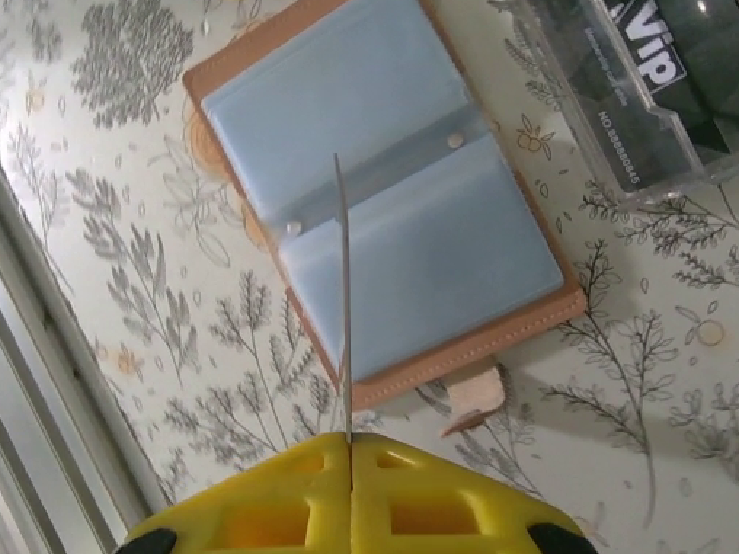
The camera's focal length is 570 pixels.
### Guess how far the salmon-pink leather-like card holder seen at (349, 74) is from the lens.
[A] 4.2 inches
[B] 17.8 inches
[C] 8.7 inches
C

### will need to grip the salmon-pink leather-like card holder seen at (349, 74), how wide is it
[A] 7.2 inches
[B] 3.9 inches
B

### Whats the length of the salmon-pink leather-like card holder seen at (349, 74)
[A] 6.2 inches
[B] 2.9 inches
A

